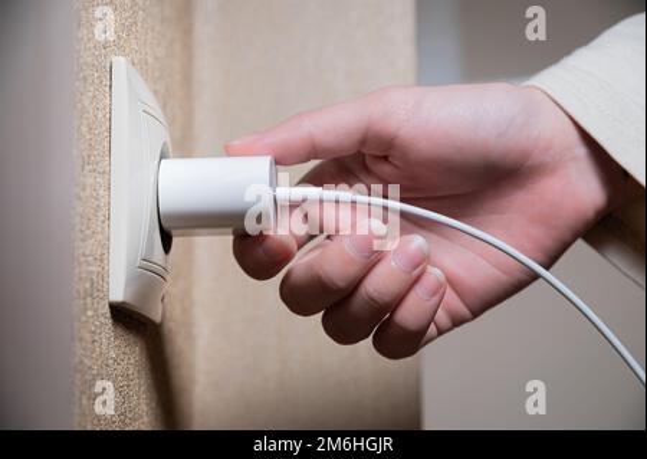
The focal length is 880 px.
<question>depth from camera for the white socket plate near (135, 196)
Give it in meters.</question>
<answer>0.29 meters</answer>
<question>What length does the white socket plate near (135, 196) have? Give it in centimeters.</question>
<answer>8 centimeters</answer>
